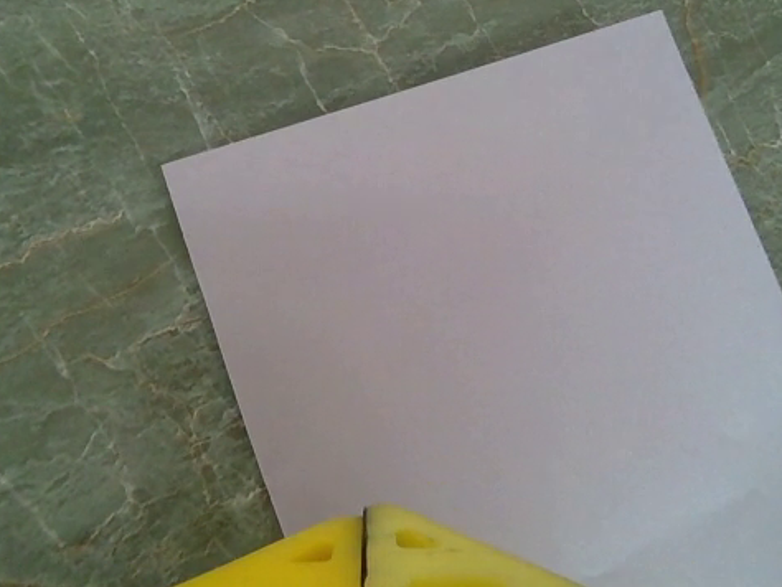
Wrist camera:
<question>Is the paper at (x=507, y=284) positioned to the left or right of the gripper in this frame?</question>
<answer>right</answer>
<question>What is the forward (approach-axis) distance from the jaw tips to the paper? Roughly is fine.</question>
<answer>4 centimeters</answer>
